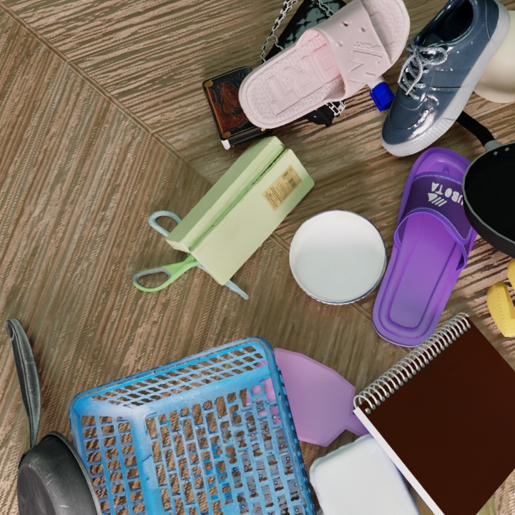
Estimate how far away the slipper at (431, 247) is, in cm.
81.3
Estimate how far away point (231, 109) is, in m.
0.863
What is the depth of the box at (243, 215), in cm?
84.4
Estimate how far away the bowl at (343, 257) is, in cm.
81.7
